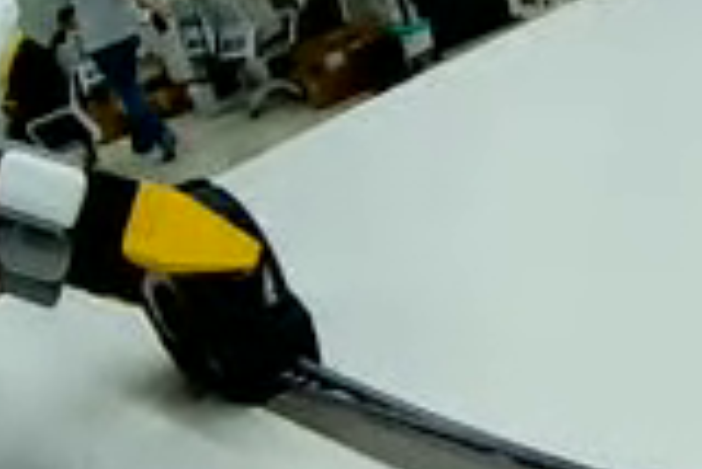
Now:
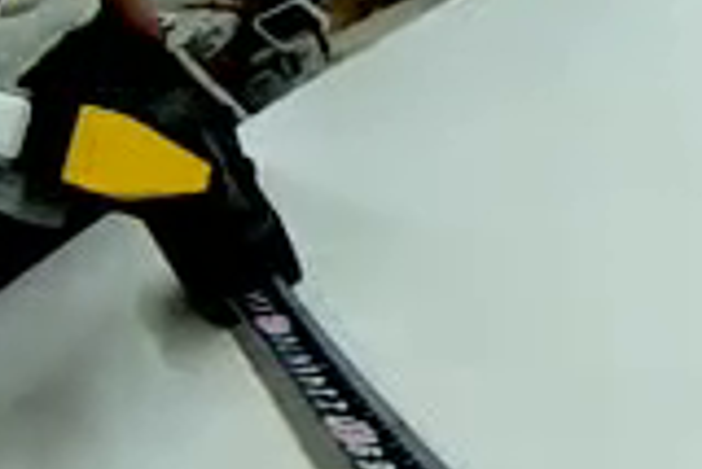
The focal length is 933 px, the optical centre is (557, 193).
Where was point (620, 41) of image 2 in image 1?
[549, 176]
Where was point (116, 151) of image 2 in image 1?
[172, 227]
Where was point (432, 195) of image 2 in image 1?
[424, 295]
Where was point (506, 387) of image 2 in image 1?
[607, 430]
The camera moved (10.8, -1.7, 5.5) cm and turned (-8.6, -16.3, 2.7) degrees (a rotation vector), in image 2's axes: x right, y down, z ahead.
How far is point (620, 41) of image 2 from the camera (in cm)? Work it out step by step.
Match in image 1: (549, 176)
Lens distortion: small
Corrected for the turn = (549, 176) rotated by (8.6, 16.3, -2.7) degrees = (819, 24)
Disparity in x = 819 - 620 = 199 px
Pixels from centre = 819 - 557 = 262 px
Depth = (focal length × move right - pixels from centre × move ahead) / disparity = (933 × 10.8 - 262 × 5.5) / 199 = (10076.4 - 1441) / 199 = 8635.4 / 199 = 43.4 cm
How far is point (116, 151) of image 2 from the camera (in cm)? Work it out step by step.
Match in image 1: (172, 227)
Lens distortion: too large to triangulate
Depth by eye ≈ 29.2 cm
